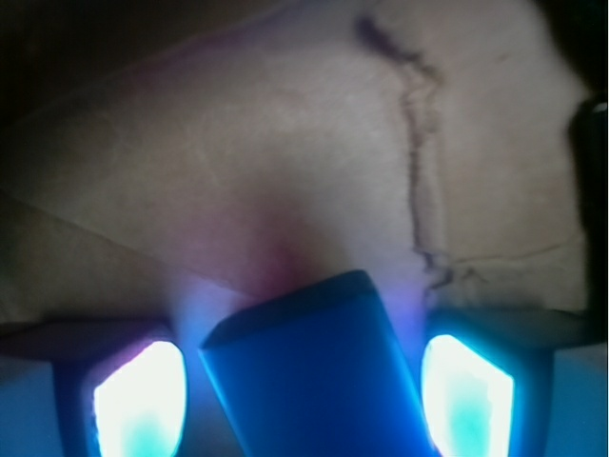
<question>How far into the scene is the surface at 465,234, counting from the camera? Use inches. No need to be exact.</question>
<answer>3 in</answer>
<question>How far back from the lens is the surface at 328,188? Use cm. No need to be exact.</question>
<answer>8 cm</answer>
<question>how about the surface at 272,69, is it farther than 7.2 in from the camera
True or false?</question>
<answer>false</answer>
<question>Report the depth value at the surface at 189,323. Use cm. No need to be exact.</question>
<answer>9 cm</answer>
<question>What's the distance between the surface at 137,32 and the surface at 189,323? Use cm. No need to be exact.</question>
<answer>8 cm</answer>
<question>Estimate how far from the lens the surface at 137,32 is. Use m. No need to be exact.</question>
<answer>0.07 m</answer>
